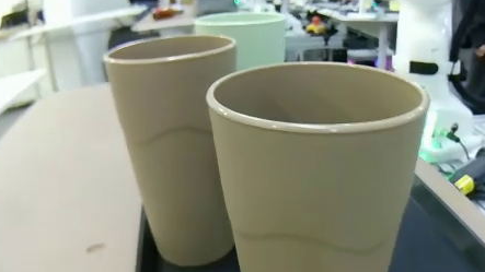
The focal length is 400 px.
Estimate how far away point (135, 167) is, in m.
0.257
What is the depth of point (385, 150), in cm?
12.6
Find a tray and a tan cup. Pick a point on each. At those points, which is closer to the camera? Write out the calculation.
Tray: pixel (448, 265), depth ≈ 28.7 cm
Tan cup: pixel (316, 139), depth ≈ 11.9 cm
Compare the depths: 11.9 < 28.7
Closer to the camera: tan cup
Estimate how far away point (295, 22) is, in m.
2.067
